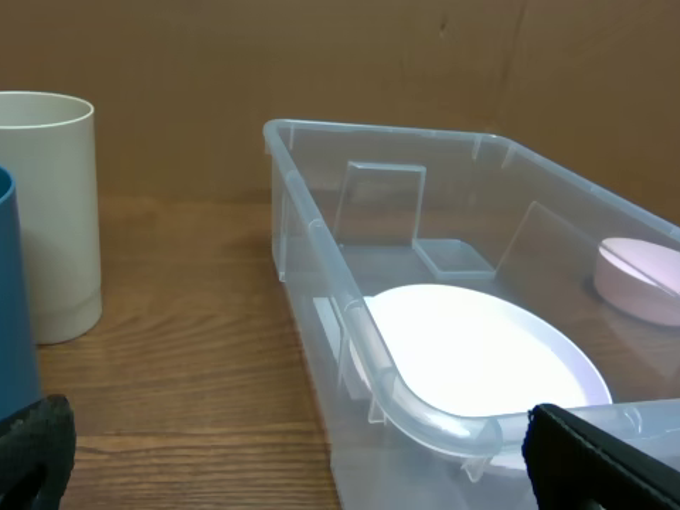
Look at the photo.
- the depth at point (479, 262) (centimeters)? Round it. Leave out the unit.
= 52
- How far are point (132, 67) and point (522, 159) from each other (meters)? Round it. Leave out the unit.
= 0.43
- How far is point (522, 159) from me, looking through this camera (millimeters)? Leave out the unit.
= 466
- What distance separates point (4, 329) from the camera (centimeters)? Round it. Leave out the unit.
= 20
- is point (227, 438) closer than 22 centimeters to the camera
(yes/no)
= no
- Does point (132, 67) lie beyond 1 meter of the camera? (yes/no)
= no
